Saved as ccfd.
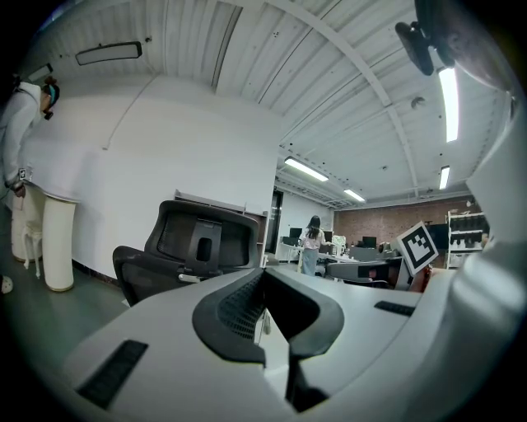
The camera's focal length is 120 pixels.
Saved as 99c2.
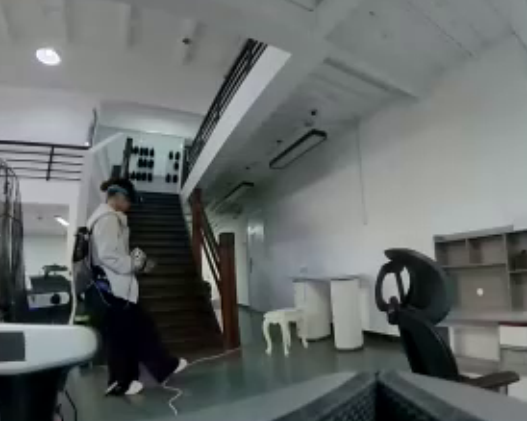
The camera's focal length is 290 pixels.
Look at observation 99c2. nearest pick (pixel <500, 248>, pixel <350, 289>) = pixel <500, 248>
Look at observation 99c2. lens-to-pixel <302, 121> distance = 3.55 metres
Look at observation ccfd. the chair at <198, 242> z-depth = 0.24 metres
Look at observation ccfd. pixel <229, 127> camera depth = 1.33 metres
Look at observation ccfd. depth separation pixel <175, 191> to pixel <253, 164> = 0.48 metres
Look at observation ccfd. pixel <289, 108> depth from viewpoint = 1.57 metres
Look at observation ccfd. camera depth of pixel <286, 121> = 1.83 metres
